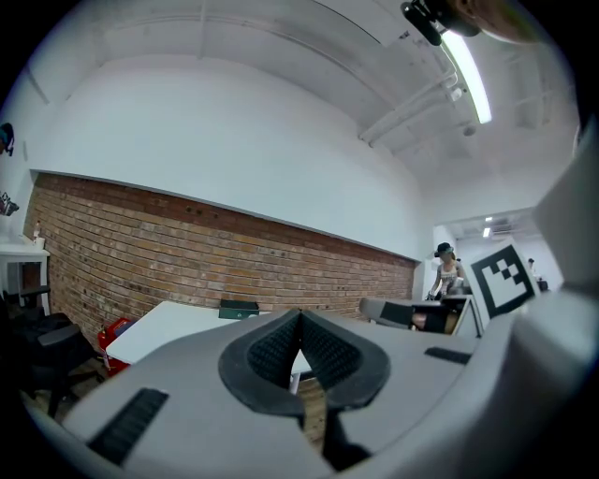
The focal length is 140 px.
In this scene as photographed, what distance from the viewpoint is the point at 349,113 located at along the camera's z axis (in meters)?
1.542

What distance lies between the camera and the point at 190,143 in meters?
0.706

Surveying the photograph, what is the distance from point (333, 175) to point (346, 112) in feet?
4.157

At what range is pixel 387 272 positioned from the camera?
1.768 meters

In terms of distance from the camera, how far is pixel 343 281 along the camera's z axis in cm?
136.6

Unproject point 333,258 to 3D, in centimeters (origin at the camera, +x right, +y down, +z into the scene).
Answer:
(32.6, 18.3, 133.2)

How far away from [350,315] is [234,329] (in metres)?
1.632

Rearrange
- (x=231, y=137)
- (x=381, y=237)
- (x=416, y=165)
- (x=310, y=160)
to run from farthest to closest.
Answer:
(x=416, y=165) → (x=381, y=237) → (x=310, y=160) → (x=231, y=137)

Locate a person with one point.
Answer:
[447,272]

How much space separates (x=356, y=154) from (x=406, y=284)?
7.389 ft

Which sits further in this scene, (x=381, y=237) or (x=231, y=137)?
(x=381, y=237)

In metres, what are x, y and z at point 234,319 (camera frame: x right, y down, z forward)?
(-0.401, 0.490, 0.753)

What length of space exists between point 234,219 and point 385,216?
1657 mm

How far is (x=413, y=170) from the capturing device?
241.1 cm

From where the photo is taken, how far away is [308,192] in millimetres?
1091

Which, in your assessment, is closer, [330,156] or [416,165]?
[330,156]

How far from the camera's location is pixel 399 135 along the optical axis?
5.556ft

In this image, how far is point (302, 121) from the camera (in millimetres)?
1154
